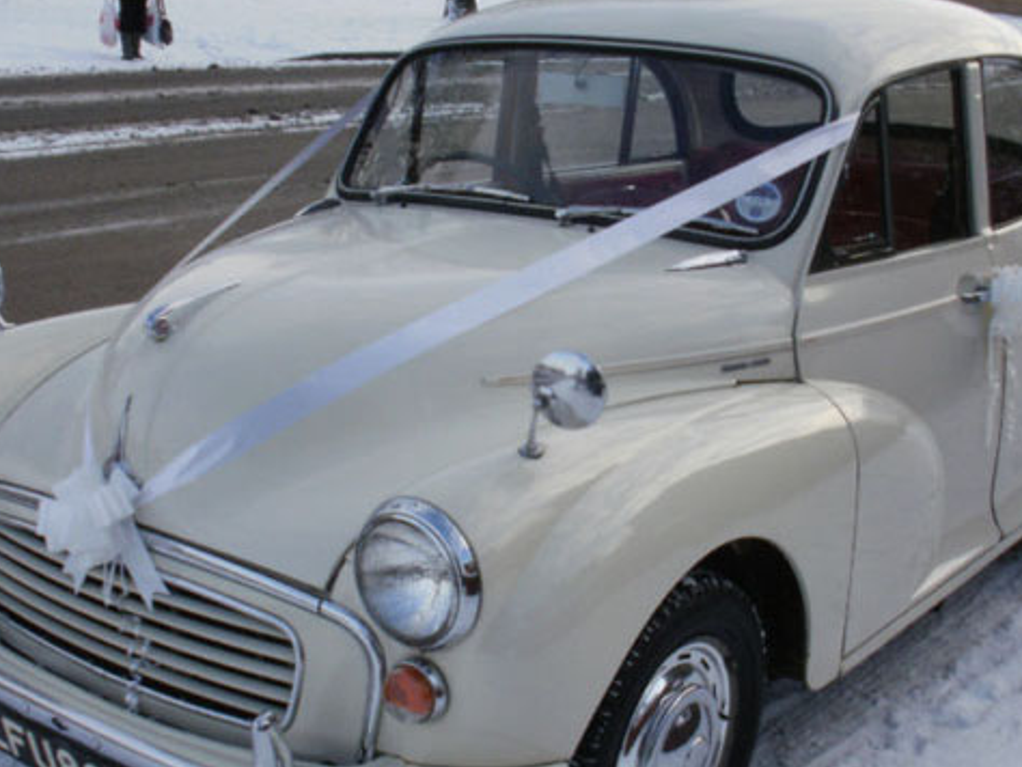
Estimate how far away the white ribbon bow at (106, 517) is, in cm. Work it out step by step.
Opposite edges: (85, 430), (149, 604)
Actual span ≈ 35.8 cm
Span in the image = √((149 − 85)² + (604 − 430)²) = 185 px
Focal length ≈ 1470 px
Depth = focal length × actual span / span in the image = 1470 × 35.8 / 185 = 284.5 cm
